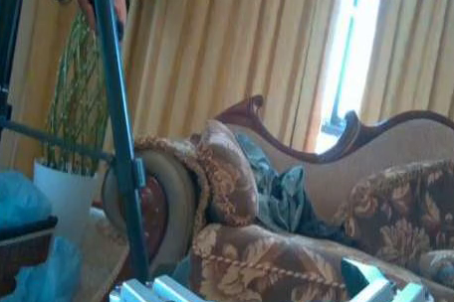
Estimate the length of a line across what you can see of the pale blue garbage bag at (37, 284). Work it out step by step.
Real size ≈ 23.4 cm
Edges: (16, 280), (74, 292)
Size in the image = √((74 - 16)² + (292 - 280)²) = 59 px
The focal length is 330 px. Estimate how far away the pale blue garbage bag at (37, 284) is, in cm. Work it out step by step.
Depth = focal length × real size / size in the image = 330 × 23.4 / 59 = 130.9 cm
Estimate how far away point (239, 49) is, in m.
2.467
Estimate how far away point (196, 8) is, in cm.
247.6
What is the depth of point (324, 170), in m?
1.926
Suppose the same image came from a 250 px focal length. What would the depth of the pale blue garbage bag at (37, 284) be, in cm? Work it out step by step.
Depth = focal length × real size / size in the image = 250 × 23.4 / 59 = 99.2 cm
